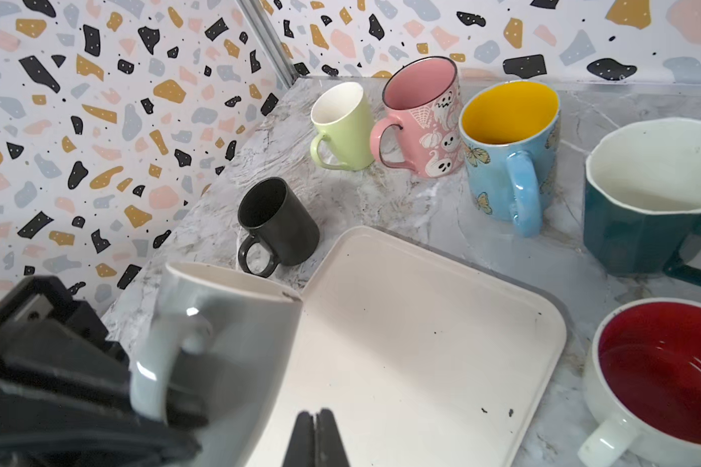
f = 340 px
If the two were slid sideways, each keeping its distance from the camera, until they overlapped in the picture, which of the black mug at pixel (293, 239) or the handle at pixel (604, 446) would be on top?
the handle
With x growing to the right, is centre_x minus the handle's x less than zero?
yes
With the photo rotated by two full turns, is the black mug to the left or right of the handle?
left
If you slide a sheet of paper down over the printed photo from its top edge, which of the black mug or the handle gets hidden first?
the black mug
Viewed upside down, would the handle look higher in the photo than the black mug?
yes
